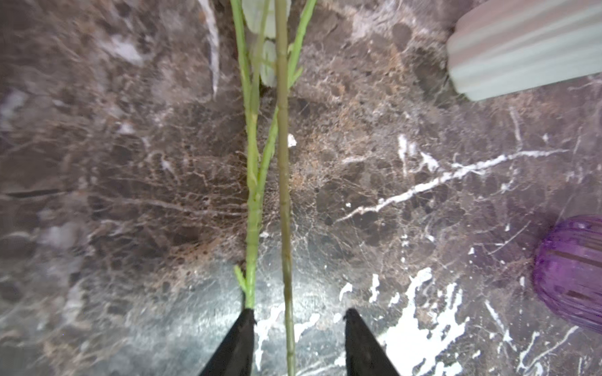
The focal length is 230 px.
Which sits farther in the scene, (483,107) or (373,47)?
(483,107)

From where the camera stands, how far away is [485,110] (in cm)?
18.9

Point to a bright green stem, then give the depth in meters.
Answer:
[252,199], 0.122 meters

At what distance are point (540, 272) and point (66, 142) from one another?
0.382 m

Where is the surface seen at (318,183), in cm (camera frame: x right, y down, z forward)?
(1.1, -0.2, 14.0)

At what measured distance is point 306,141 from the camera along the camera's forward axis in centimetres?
13.5

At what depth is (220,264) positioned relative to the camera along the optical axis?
0.124 m

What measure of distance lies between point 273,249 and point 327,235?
35 millimetres

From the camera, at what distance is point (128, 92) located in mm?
102

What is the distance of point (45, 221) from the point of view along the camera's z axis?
0.096 meters

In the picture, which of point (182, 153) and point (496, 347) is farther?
point (496, 347)

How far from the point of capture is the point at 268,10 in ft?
0.330

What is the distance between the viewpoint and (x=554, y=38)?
0.117 meters

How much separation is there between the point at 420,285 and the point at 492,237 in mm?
91

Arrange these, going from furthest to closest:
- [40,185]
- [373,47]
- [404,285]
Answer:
[404,285]
[373,47]
[40,185]

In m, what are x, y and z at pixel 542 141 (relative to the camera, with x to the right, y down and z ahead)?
(0.234, -0.042, 0.223)

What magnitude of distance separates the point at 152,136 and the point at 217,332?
0.339 ft

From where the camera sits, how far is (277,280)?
0.137 meters

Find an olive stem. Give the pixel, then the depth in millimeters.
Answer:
(284, 199), 130 millimeters
